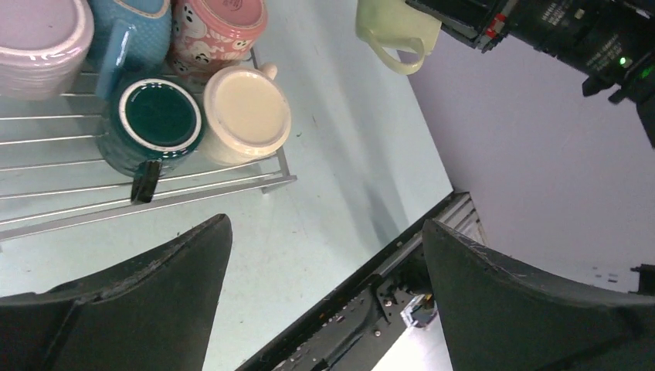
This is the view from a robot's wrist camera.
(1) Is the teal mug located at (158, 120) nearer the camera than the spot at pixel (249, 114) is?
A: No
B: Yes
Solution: B: Yes
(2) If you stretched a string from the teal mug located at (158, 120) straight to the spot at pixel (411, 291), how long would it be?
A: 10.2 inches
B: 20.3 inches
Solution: B: 20.3 inches
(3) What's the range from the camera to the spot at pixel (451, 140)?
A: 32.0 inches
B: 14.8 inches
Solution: A: 32.0 inches
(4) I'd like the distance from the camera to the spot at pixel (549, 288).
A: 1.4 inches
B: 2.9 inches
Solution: B: 2.9 inches
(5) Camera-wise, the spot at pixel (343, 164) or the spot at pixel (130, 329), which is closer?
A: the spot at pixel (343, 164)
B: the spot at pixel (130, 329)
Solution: B: the spot at pixel (130, 329)
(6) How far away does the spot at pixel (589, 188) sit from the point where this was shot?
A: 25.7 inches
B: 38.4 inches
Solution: A: 25.7 inches
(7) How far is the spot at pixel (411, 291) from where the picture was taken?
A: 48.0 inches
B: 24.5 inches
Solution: B: 24.5 inches
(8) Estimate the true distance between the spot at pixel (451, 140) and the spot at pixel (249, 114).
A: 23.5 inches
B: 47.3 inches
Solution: A: 23.5 inches
